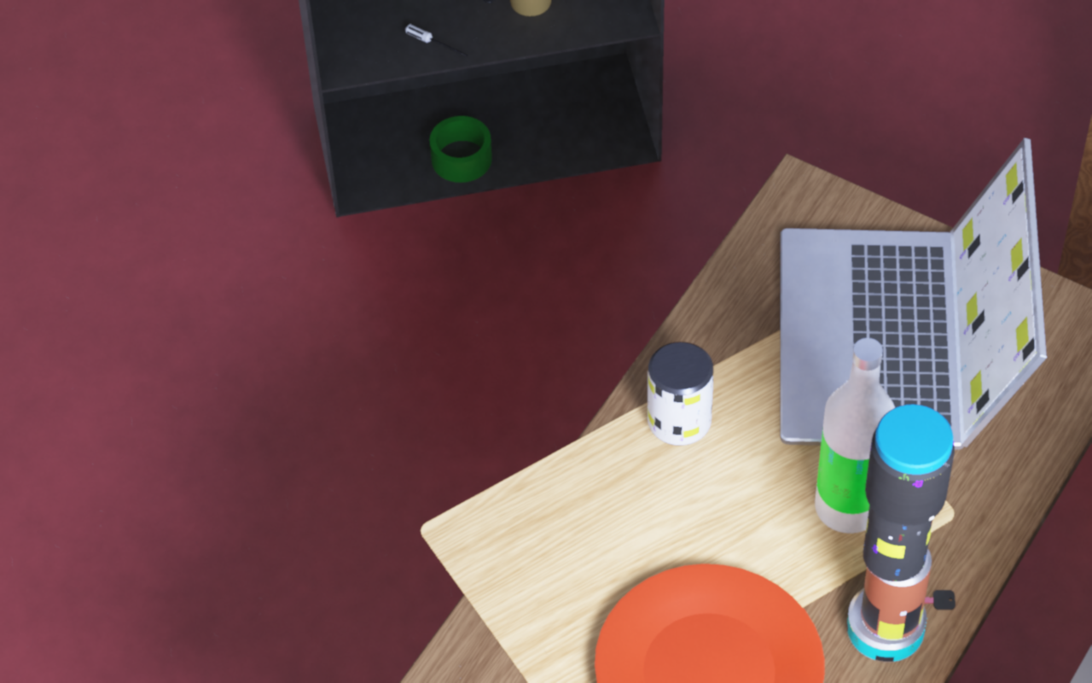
Quick one: depth of the can at (x=680, y=393)? Roughly is fine. Reply in plain English.

The distance between the camera and the can at (x=680, y=393) comes out to 10 ft.

Quick one: depth of the key at (x=942, y=599)? Roughly is fine. Reply in plain English.

The distance between the camera and the key at (x=942, y=599) comes out to 10 ft.

Quick one: depth of the laptop at (x=918, y=309)? Roughly is fine. Reply in plain English.

The distance between the camera and the laptop at (x=918, y=309) comes out to 10 ft.

